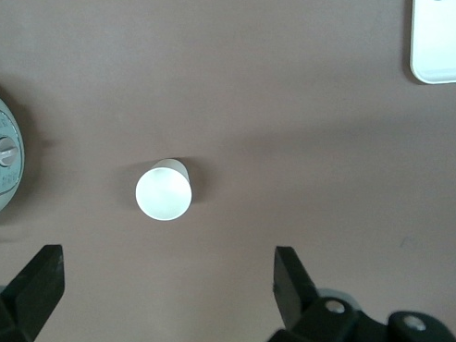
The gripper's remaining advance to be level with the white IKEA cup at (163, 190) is 312 millimeters.
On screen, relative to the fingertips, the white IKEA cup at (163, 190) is higher.
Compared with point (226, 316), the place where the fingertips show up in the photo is higher.
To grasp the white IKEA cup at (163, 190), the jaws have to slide left.
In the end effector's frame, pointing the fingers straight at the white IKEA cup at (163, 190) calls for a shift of 28 millimeters to the left and 46 millimeters down.
